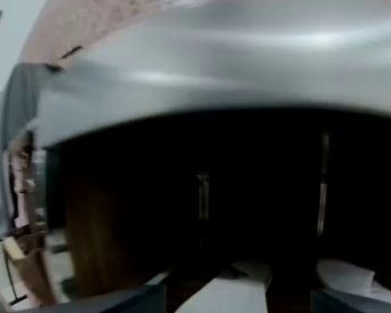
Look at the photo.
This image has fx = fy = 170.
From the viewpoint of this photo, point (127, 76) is 11.7 centimeters away.
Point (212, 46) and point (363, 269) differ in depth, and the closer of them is point (212, 46).
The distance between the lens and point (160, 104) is 10.3 centimeters.
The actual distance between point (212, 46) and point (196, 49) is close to 0.9 centimeters.
